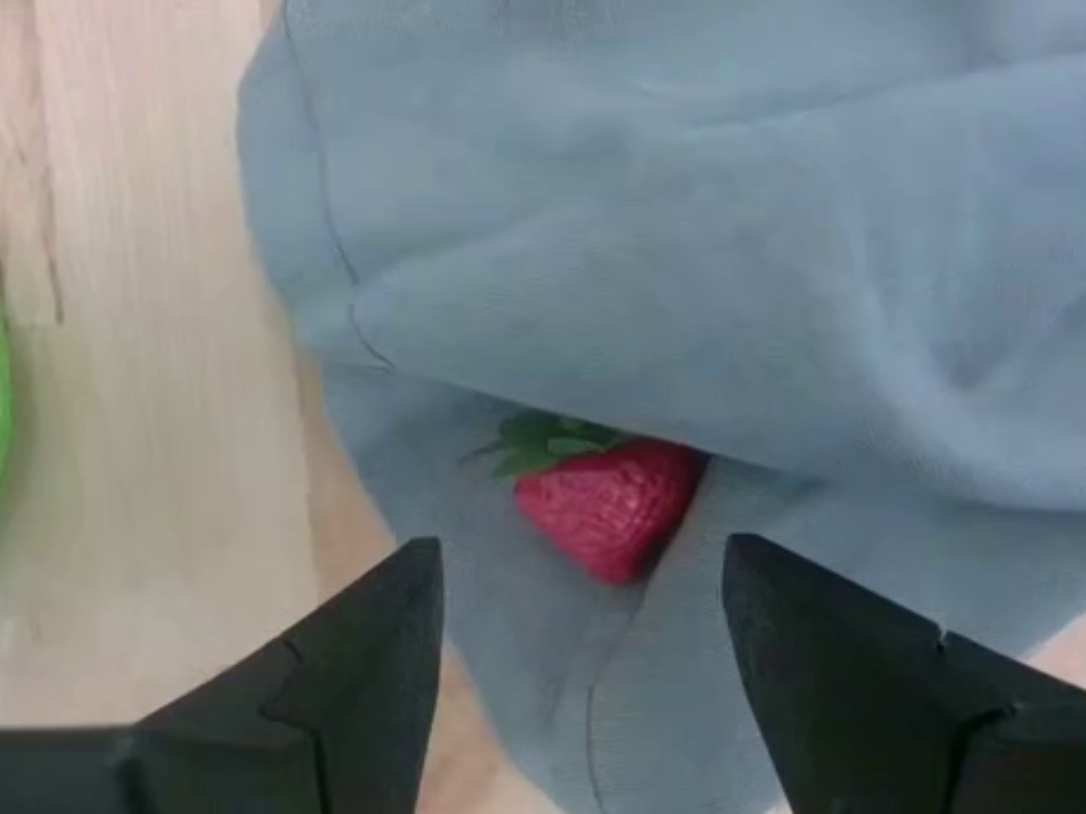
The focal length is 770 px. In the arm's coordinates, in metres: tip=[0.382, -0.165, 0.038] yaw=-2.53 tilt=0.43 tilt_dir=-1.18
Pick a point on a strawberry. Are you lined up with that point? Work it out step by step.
Strawberry: at (610, 501)
Going straight down, the gripper lands at: (563, 551)
Error right in the image ≈ 0.007 m
Error up in the image ≈ 0.008 m
Image right, in the arm's axes = (cos(yaw), sin(yaw)) = (cos(-2.53), sin(-2.53)) = (-0.819, -0.574)
Image up, in the arm's axes = (-sin(yaw), cos(yaw)) = (0.574, -0.819)
Move = error right × image right + error up × image up = 0.007 × (-0.819, -0.574) + 0.008 × (0.574, -0.819) = (-0.001, -0.011) m
Goal = tip + move = (0.382, -0.165) + (-0.001, -0.011) = (0.381, -0.176) m
Distance to move = √((-0.001)² + (-0.011)²) = 0.011 m
Lined up (within 0.02 m)? 0.011 < 0.02, so yes
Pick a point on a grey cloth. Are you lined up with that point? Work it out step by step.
Grey cloth: at (748, 264)
Going straight down, the gripper lands at: (563, 551)
Error right in the image ≈ 0.019 m
Error up in the image ≈ 0.039 m
Image right, in the arm's axes = (cos(yaw), sin(yaw)) = (cos(-2.53), sin(-2.53)) = (-0.819, -0.574)
Image up, in the arm's axes = (-sin(yaw), cos(yaw)) = (0.574, -0.819)
Move = error right × image right + error up × image up = 0.019 × (-0.819, -0.574) + 0.039 × (0.574, -0.819) = (0.007, -0.043) m
Goal = tip + move = (0.382, -0.165) + (0.007, -0.043) = (0.389, -0.208) m
Distance to move = √(0.007² + (-0.043)²) = 0.044 m
Lined up (within 0.02 m)? 0.044 ≥ 0.02, so no
